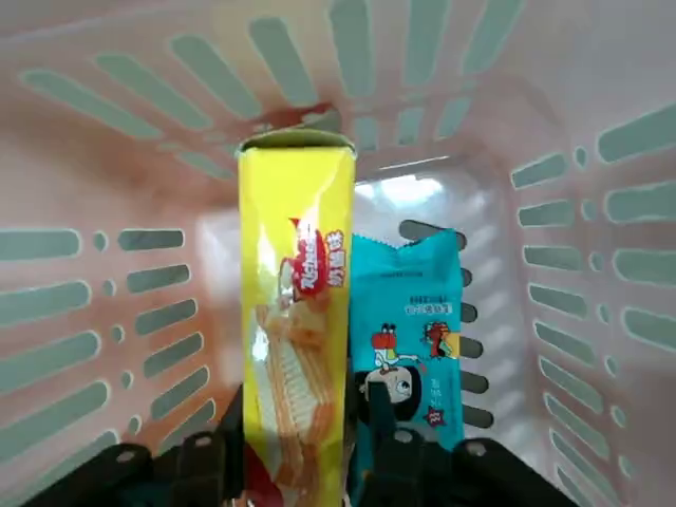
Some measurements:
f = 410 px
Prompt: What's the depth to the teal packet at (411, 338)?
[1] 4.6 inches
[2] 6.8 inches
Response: [2] 6.8 inches

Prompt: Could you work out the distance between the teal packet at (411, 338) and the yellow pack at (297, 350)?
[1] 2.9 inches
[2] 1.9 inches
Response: [1] 2.9 inches

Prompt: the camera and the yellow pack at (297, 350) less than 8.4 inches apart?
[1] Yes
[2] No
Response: [1] Yes

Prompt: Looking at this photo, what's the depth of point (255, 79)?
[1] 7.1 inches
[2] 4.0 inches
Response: [2] 4.0 inches

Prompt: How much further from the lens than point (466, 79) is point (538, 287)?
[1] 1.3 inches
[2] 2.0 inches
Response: [2] 2.0 inches

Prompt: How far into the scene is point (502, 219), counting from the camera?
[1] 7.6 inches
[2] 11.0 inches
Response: [1] 7.6 inches

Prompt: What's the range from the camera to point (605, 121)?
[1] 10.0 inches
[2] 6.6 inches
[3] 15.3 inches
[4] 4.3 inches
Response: [4] 4.3 inches

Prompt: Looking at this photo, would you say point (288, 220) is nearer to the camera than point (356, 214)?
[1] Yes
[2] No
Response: [1] Yes

